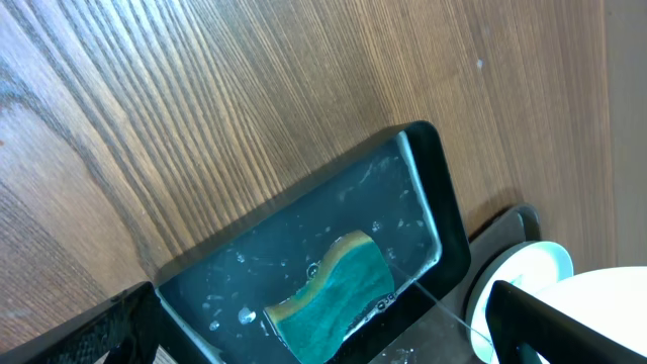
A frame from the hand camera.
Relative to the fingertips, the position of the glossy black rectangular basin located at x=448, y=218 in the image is higher.
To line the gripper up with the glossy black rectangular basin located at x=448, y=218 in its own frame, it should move 0.127 metres right and 0.109 metres down.
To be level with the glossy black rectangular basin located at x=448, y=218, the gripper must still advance 0.215 metres.
